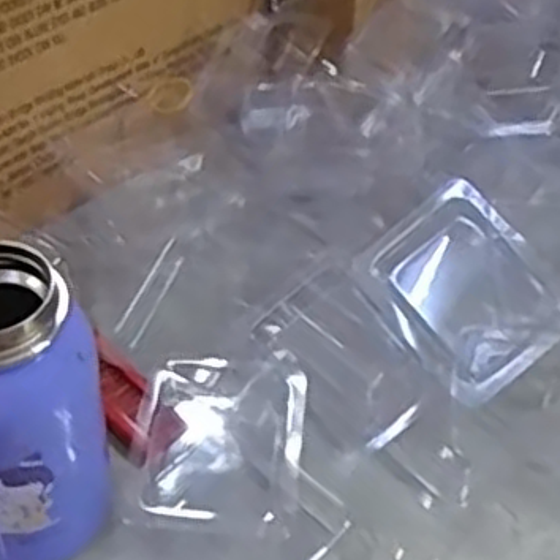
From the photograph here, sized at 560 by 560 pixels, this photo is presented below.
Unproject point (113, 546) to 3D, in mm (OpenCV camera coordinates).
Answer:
(-76, 119, 439)

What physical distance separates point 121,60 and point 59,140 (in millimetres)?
63

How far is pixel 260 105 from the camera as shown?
621mm

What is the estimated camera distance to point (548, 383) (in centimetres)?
51.1

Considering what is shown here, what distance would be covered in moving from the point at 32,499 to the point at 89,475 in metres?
0.040

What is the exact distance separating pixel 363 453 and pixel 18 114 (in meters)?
0.271

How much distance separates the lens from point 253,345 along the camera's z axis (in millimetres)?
489

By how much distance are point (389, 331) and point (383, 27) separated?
24.9 cm

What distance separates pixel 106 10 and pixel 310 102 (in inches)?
5.92

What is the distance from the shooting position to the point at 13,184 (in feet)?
1.859

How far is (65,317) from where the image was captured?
360mm

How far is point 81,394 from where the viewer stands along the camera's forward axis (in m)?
0.390

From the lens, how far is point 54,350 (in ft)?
1.170

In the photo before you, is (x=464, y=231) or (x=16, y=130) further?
(x=16, y=130)

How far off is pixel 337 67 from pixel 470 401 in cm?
24.7

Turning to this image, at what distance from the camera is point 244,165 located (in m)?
0.625

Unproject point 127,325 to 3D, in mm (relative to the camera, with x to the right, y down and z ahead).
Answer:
(-82, 24, 513)

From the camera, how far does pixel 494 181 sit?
589 millimetres

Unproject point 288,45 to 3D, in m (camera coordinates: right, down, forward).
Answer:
(0.006, -0.154, 0.618)
